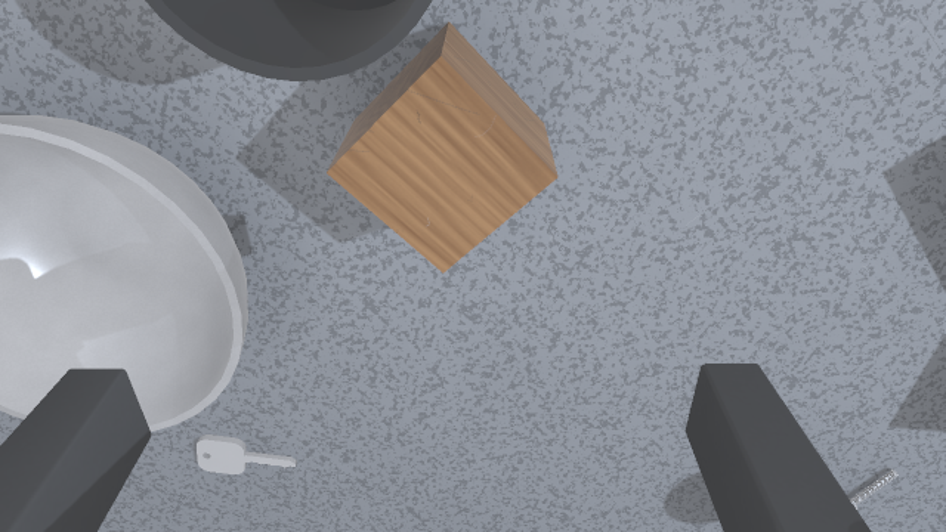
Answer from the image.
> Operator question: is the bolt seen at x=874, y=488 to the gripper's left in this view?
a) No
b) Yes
a
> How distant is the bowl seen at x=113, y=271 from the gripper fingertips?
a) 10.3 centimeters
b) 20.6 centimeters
b
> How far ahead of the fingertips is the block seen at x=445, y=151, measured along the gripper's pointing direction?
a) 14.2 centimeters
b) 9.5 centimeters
b
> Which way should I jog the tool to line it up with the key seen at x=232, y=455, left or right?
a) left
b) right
a
